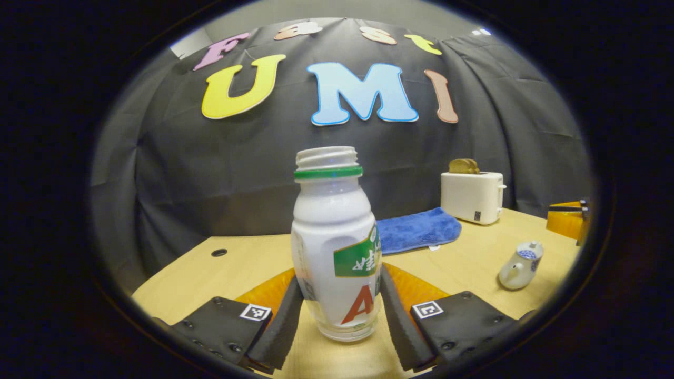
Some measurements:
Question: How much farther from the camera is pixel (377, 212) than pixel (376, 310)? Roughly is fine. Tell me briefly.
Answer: 460 millimeters behind.

